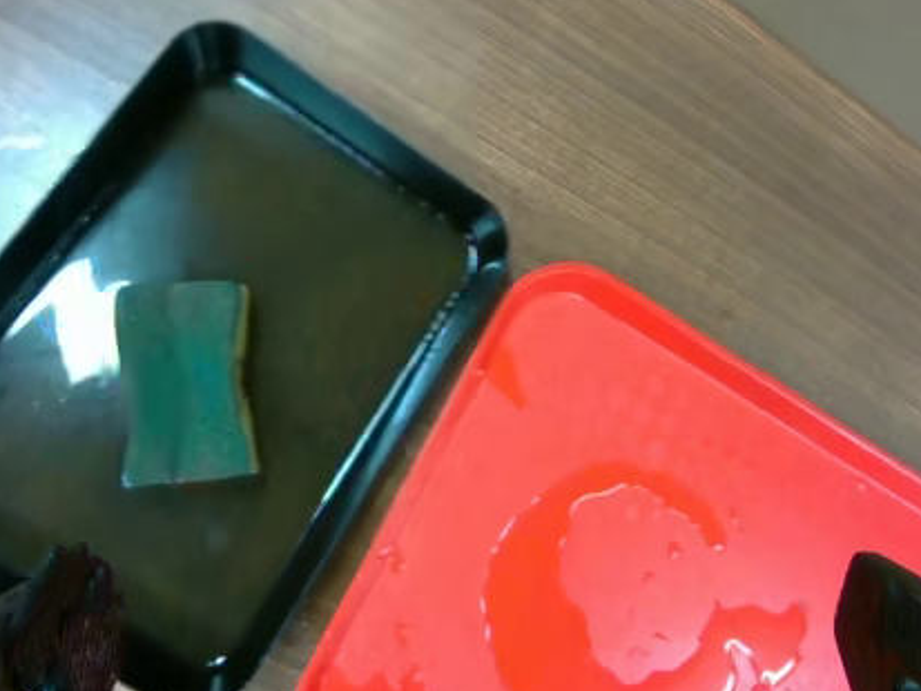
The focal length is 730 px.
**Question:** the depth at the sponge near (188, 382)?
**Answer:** 12.9 inches

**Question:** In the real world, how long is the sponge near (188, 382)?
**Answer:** 3.5 inches

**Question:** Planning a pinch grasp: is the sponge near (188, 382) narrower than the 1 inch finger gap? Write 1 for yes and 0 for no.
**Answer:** 0

